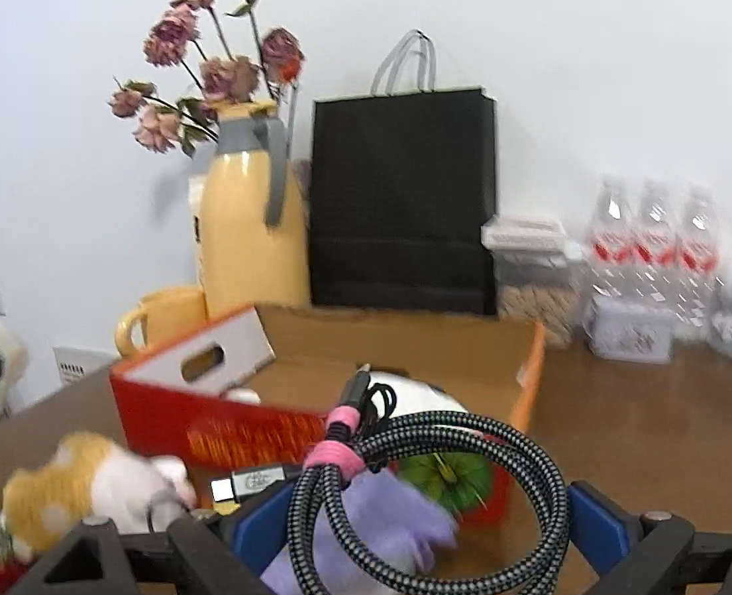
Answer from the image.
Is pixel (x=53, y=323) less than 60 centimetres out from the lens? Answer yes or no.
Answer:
no
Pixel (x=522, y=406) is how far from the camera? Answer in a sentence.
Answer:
I'd say 27.8 centimetres.
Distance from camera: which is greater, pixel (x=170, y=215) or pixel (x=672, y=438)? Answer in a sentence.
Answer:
That would be pixel (x=170, y=215).
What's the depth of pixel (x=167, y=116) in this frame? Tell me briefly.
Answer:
About 64.4 centimetres.
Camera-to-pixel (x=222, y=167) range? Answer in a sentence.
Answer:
The camera is 58.3 centimetres from pixel (x=222, y=167).
